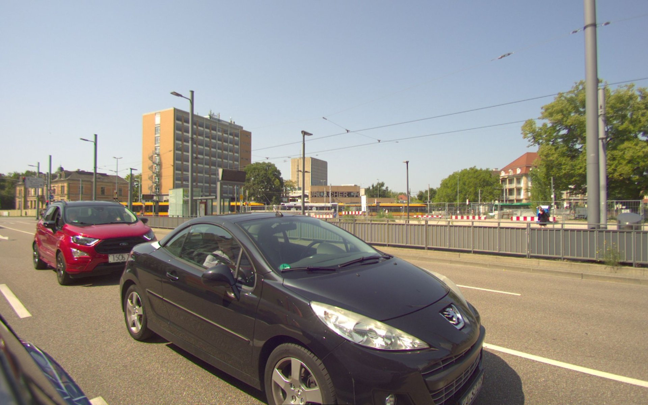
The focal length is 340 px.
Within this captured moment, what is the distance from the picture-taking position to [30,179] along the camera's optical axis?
48.5 meters

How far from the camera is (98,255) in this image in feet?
20.4

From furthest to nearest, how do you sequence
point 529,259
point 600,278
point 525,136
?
point 525,136 → point 529,259 → point 600,278

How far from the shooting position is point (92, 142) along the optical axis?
3445cm

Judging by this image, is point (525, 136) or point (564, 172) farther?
point (525, 136)

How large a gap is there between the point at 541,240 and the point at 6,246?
19063 millimetres

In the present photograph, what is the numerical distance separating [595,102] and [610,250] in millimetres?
3457

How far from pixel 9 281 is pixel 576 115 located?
61.1m

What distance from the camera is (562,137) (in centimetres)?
5225

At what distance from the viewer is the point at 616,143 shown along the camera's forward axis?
4759 cm

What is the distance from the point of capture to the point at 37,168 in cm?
5454

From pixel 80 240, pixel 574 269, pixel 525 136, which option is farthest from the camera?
pixel 525 136

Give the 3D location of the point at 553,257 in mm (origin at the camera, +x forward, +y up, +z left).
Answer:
(8604, -1378, -5997)

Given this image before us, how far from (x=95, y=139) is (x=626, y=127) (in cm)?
6577

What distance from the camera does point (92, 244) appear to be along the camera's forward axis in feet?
20.2

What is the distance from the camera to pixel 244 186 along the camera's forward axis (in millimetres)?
20286

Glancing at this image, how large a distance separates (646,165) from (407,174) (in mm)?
41374

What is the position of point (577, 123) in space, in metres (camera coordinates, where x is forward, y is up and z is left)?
(48.16, 10.80, -36.97)

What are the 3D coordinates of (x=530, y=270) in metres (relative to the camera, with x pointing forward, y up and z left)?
(8.36, -1.67, -5.24)

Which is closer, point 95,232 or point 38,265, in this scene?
point 95,232

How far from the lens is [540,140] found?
177 ft

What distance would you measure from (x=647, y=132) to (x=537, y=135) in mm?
13508

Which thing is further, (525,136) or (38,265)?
(525,136)
